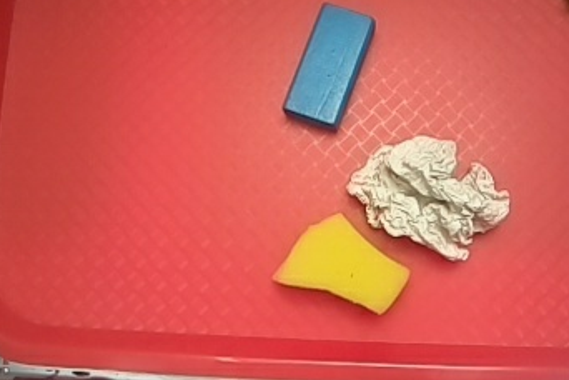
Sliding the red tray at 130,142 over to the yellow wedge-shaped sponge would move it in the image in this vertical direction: down.
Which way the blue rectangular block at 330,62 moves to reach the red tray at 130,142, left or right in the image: left.
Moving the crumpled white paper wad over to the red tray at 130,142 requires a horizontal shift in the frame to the left.
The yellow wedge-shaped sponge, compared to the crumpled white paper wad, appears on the left side in the image.
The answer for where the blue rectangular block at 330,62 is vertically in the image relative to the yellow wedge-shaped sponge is up.
